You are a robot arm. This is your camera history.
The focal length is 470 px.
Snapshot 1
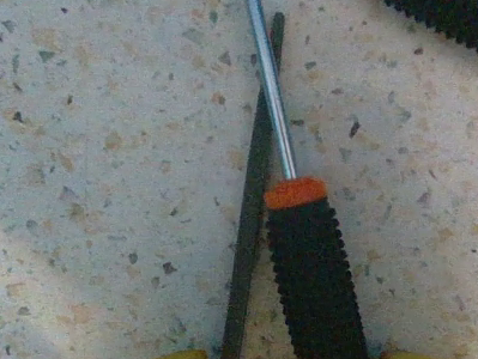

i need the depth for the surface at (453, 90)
83 mm
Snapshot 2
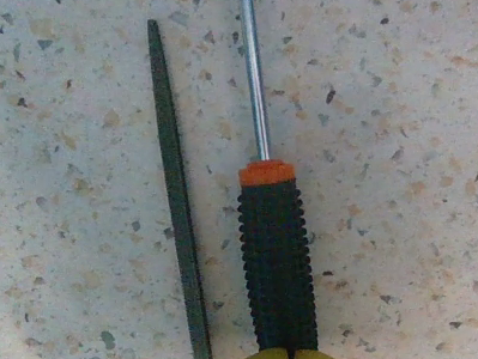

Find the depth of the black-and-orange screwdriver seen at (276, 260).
87 mm
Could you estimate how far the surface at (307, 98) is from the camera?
97 mm
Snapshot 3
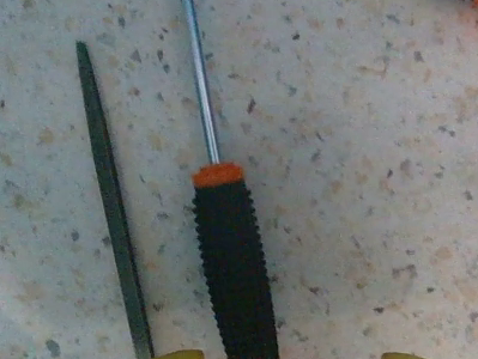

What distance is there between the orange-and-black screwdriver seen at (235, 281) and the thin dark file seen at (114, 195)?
34 mm
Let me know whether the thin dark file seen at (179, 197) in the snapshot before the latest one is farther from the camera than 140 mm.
No
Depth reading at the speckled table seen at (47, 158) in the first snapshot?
97 mm
